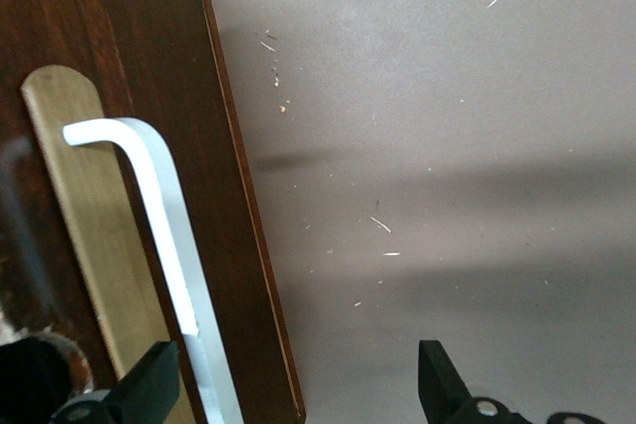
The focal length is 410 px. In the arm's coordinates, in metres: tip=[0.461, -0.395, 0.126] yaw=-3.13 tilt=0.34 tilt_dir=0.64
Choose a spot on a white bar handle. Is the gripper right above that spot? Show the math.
White bar handle: pixel (158, 219)
Spot straight below the gripper: (362, 237)
Gap right in the image ≈ -0.050 m
Gap up in the image ≈ 0.059 m
Image right, in the arm's axes = (cos(yaw), sin(yaw)) = (cos(-3.13), sin(-3.13)) = (-1.000, -0.012)
Image up, in the arm's axes = (-sin(yaw), cos(yaw)) = (0.012, -1.000)
Move = gap right × image right + gap up × image up = -0.050 × (-1.000, -0.012) + 0.059 × (0.012, -1.000) = (0.051, -0.058) m
Goal = tip + move = (0.461, -0.395) + (0.051, -0.058) = (0.512, -0.453) m
Distance to move = √(0.051² + (-0.058)²) = 0.077 m
Lined up (within 0.02 m)? 0.077 ≥ 0.02, so no
